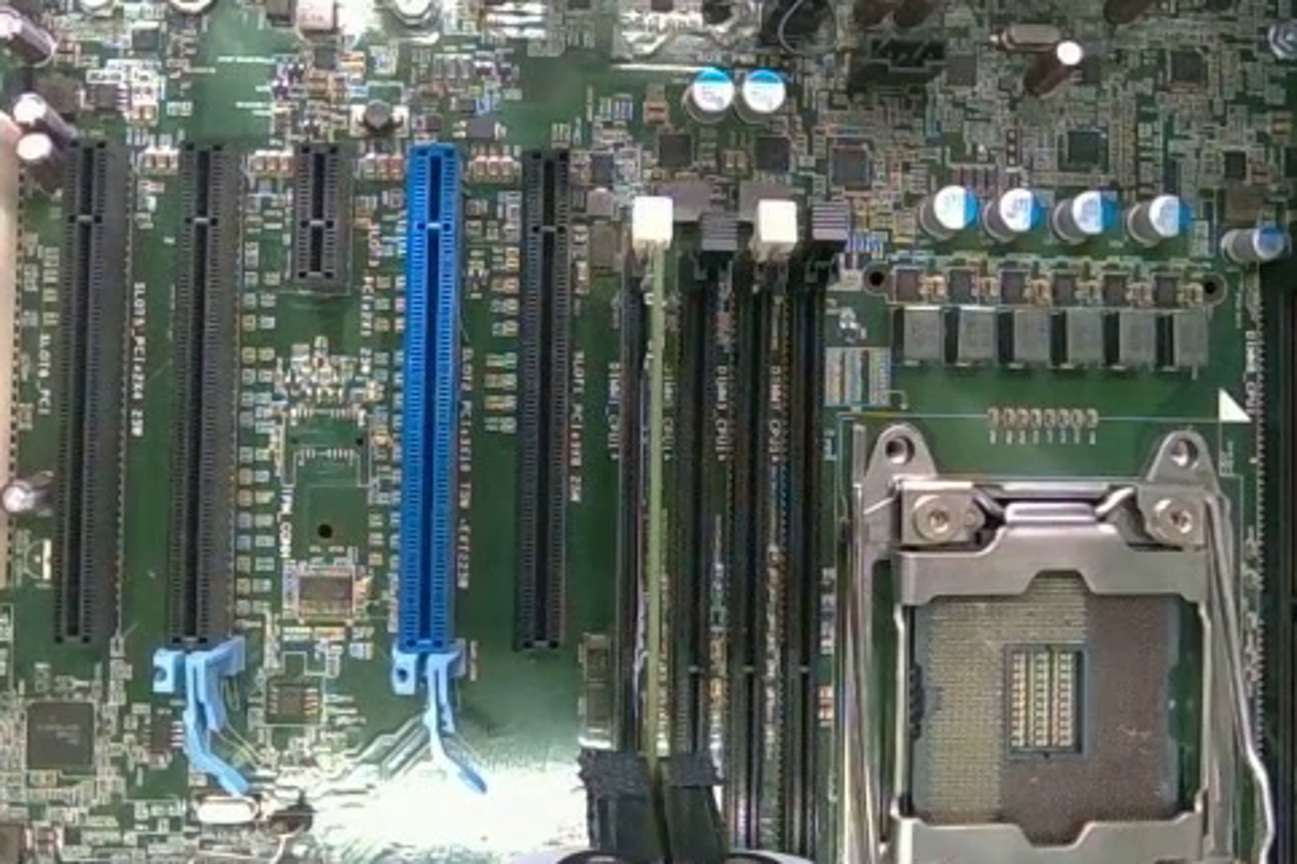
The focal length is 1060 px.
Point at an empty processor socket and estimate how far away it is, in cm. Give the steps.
Location: (1058, 674)
Opposite edges: (840, 674), (1223, 674)
Apparent size = 1223 - 840 = 383 px
Real size ≈ 7.4 cm
Depth = focal length · real size / apparent size = 1060 · 7.4 / 383 = 20.5 cm
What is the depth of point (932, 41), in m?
0.19
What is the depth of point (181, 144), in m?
0.19
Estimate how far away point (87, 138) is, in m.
0.19
